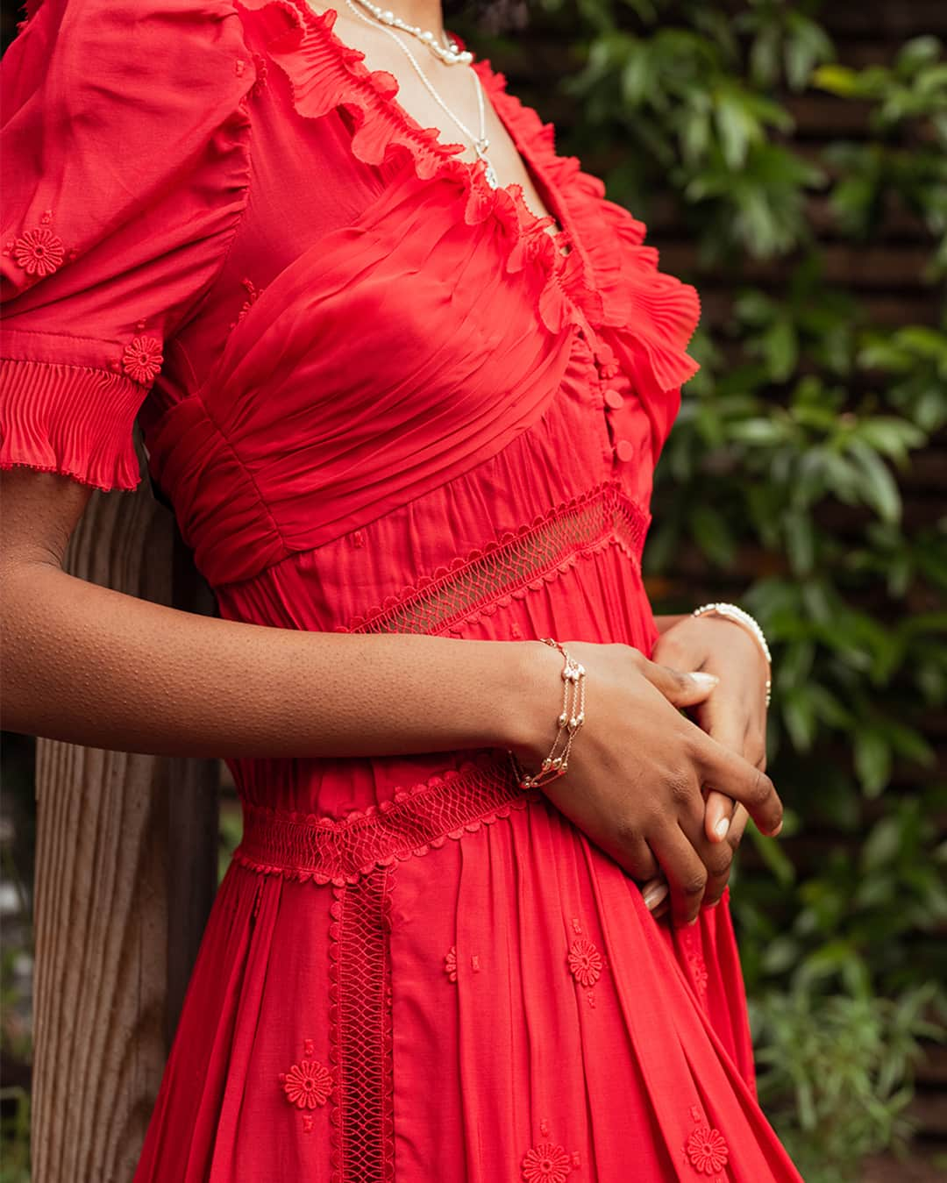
- Looking at this photo, what's the depth of the beaded bracelet @ x=563, y=721? Answer in a sentence.
- That's 88.3cm.
